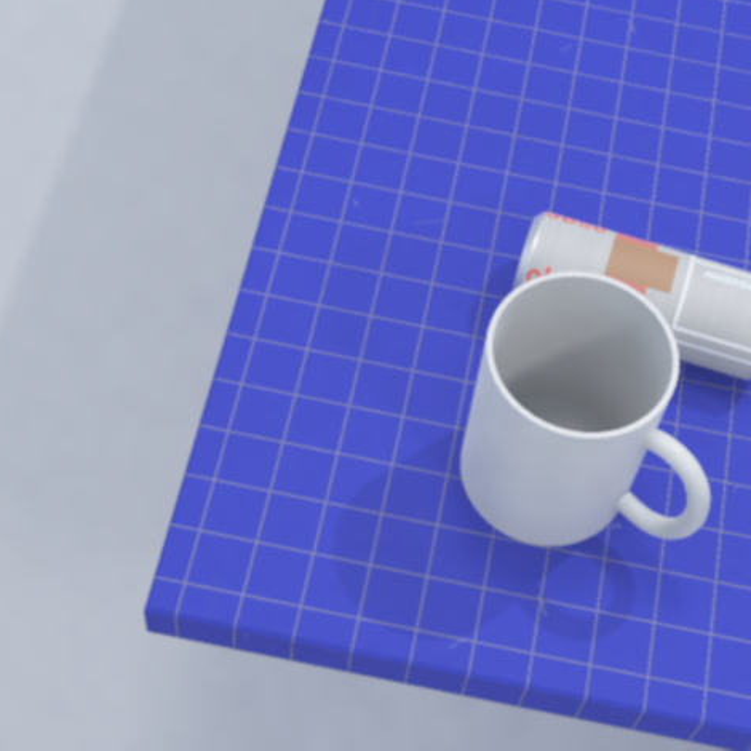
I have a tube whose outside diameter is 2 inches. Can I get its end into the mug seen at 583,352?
Yes.
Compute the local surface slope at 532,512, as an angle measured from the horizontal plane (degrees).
90
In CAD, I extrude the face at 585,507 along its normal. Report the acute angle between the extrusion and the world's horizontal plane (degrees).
0
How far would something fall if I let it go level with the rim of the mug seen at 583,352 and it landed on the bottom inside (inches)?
4
